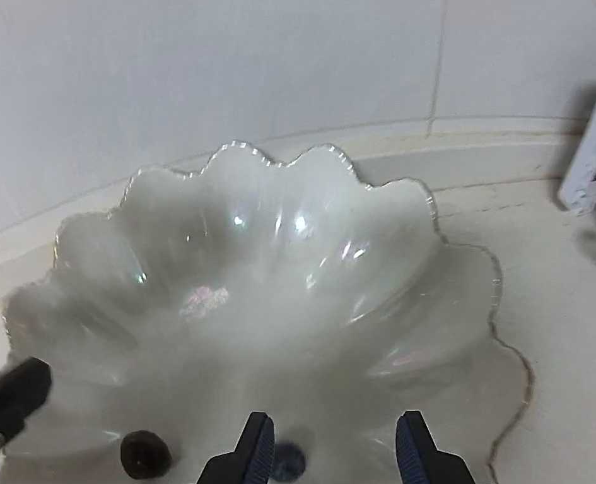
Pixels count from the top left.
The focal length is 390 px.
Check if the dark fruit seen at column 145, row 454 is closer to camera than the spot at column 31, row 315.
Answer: yes
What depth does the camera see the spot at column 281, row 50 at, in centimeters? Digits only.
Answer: 22.4
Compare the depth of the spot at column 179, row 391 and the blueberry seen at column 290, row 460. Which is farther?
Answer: spot at column 179, row 391
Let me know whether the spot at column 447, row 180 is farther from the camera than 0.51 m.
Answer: no
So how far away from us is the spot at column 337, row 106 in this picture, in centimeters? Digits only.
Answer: 26.0
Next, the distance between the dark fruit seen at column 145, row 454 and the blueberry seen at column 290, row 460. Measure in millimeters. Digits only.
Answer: 75
